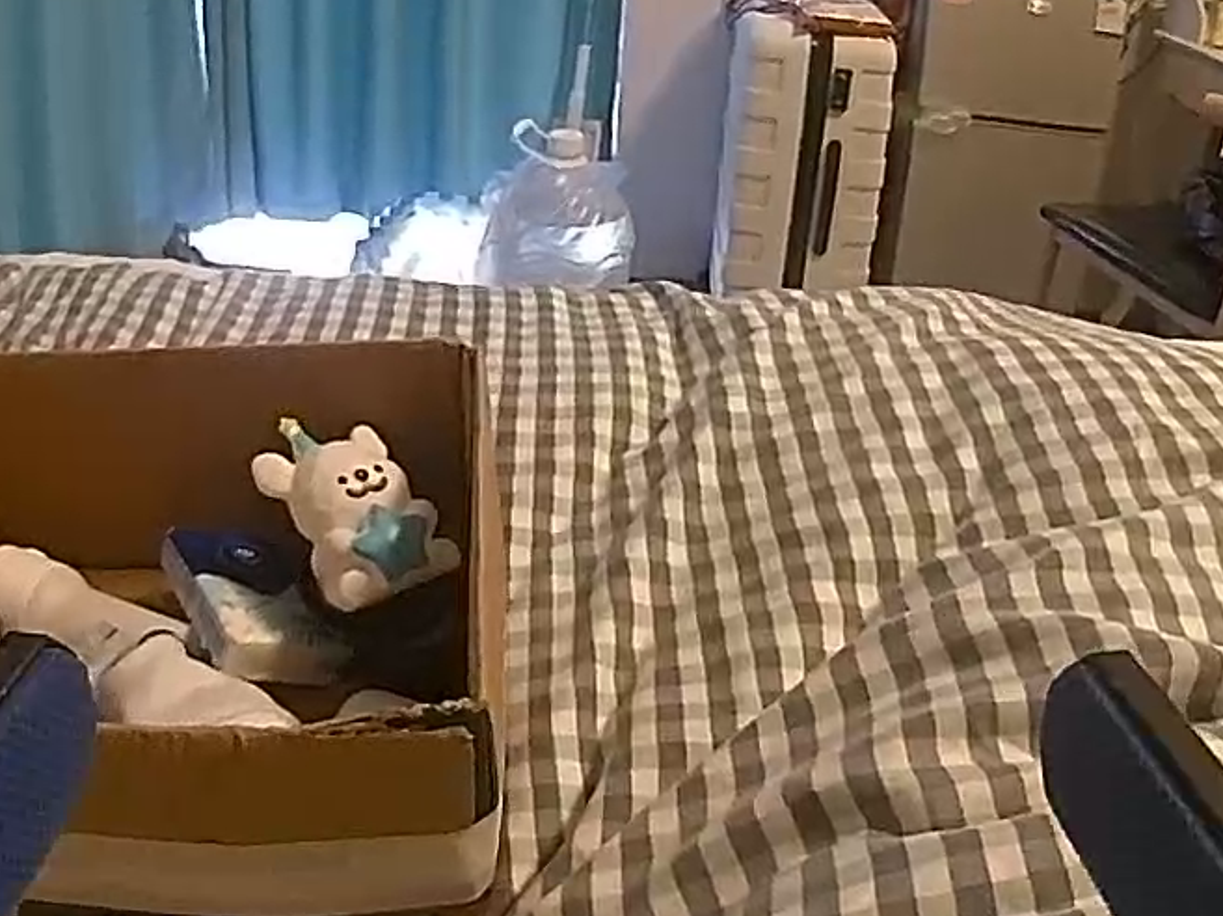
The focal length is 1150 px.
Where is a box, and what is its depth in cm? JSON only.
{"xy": [82, 458], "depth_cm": 44.0}
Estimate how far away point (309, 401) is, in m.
0.441
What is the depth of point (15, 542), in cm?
45.4
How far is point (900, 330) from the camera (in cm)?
56.3
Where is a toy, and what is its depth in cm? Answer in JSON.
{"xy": [371, 533], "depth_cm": 39.3}
